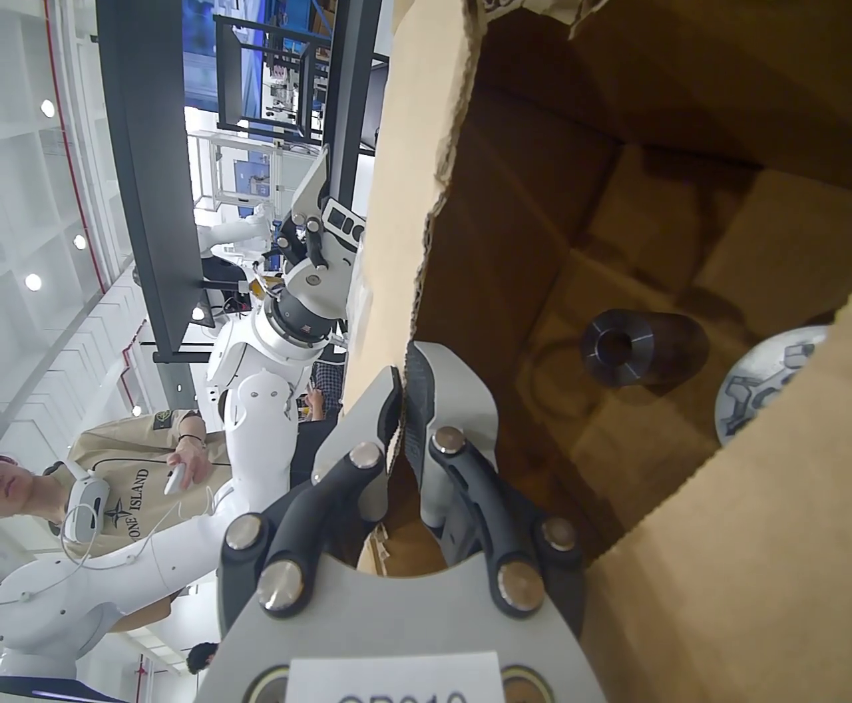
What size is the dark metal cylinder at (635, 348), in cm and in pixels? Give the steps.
Real span ~ 6.3 cm
Edges: (580, 348), (708, 348)
Span in pixels = 708 - 580 = 128 px
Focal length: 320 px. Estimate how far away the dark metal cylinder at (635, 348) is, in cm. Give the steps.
Depth = focal length * real span / span in pixels = 320 * 6.3 / 128 = 15.8 cm
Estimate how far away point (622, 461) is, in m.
0.197
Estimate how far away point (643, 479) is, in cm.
18.5
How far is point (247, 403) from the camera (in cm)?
33.8
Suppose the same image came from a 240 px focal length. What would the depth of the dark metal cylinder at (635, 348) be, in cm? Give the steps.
Depth = focal length * real span / span in pixels = 240 * 6.3 / 128 = 11.8 cm
